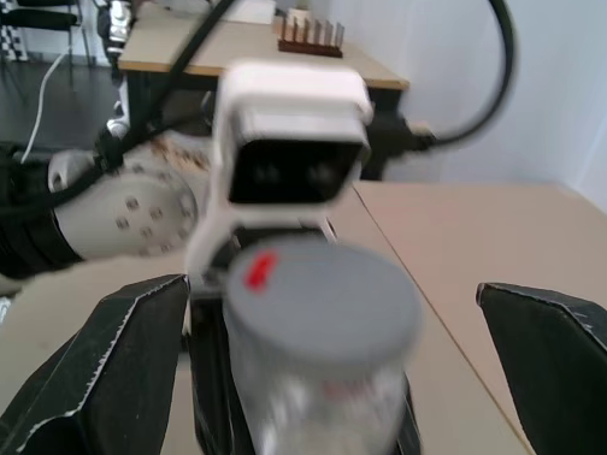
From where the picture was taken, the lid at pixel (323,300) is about 0.106 meters away.
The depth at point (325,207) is 0.174 meters.
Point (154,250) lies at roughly 0.257 meters from the camera.
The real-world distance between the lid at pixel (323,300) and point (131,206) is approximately 0.159 meters.
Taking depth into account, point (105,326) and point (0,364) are 0.350 meters apart.
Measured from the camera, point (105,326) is 0.069 meters away.
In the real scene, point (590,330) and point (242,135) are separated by 0.095 meters, point to point.
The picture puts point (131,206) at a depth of 0.235 meters.
